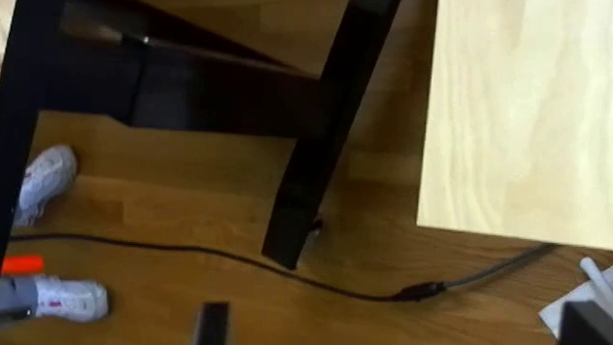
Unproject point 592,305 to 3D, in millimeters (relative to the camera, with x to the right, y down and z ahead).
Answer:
(62, 29, 157)

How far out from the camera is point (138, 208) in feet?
5.53

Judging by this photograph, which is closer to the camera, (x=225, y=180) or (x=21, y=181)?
(x=21, y=181)

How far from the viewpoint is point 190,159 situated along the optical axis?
1609mm

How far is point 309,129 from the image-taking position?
1190mm

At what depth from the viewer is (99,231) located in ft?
5.74

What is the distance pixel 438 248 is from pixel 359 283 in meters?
0.18

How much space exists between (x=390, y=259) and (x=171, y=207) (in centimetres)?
55.1

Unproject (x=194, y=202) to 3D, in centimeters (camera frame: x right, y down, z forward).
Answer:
(-25.4, 6.9, 160.4)

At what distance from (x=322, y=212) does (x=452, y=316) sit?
1.083ft

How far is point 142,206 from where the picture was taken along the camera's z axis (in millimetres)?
1682

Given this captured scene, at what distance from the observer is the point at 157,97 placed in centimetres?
87.0

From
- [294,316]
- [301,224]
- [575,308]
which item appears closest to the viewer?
[575,308]

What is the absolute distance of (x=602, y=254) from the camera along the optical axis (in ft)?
3.85

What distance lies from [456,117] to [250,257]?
41.94 inches

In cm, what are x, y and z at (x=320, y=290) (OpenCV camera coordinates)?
(2.7, 24.2, 145.0)

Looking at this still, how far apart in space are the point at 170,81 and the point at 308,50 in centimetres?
62.7

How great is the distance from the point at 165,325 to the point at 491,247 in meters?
0.79

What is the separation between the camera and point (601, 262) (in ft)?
3.84

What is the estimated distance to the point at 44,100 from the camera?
2.390ft

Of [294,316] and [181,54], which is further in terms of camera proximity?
[294,316]

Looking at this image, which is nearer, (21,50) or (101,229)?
(21,50)

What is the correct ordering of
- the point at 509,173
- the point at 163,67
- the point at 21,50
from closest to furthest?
the point at 509,173 < the point at 21,50 < the point at 163,67
